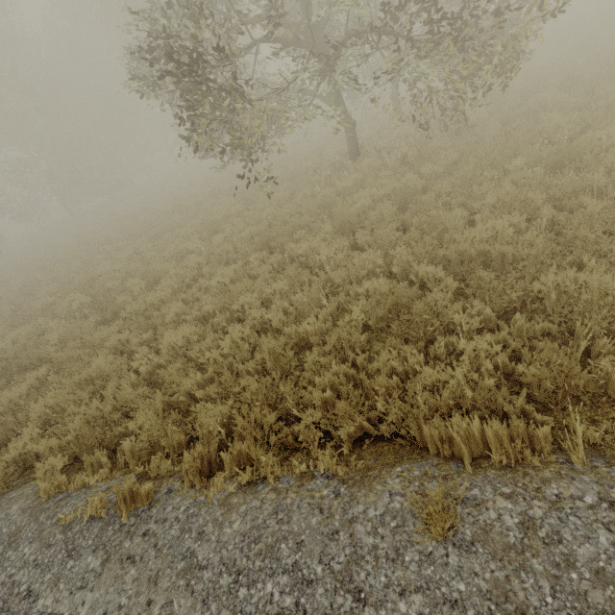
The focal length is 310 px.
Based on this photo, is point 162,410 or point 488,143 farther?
point 488,143

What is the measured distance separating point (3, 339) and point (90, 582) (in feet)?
31.7

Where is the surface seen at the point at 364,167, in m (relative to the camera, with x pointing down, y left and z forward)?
(-4.55, -1.86, 10.02)

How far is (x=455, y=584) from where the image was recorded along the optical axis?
2.05 metres

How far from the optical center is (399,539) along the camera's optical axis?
235 centimetres

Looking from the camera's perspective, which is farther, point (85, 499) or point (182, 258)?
point (182, 258)

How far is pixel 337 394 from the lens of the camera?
4238 millimetres

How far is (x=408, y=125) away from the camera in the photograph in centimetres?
1299

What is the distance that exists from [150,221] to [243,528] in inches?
663

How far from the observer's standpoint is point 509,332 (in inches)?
154

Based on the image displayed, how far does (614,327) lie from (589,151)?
5.08m

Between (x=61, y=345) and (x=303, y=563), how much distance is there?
8.30 m

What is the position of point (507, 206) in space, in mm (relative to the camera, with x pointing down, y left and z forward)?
(-1840, -3637, 5582)

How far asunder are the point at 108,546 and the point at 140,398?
2515mm

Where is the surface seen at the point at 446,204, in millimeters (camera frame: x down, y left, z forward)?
(-2457, -3302, 7312)

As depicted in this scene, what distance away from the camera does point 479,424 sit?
2977 millimetres

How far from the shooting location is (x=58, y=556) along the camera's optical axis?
3.18 metres

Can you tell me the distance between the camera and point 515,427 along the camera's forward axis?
288cm

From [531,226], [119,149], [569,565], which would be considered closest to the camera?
[569,565]

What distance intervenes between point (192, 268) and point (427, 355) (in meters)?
7.07

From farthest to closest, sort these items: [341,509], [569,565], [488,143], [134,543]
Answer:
[488,143] > [134,543] > [341,509] > [569,565]

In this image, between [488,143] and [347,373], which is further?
[488,143]

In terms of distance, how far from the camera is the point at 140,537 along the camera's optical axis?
9.96 feet
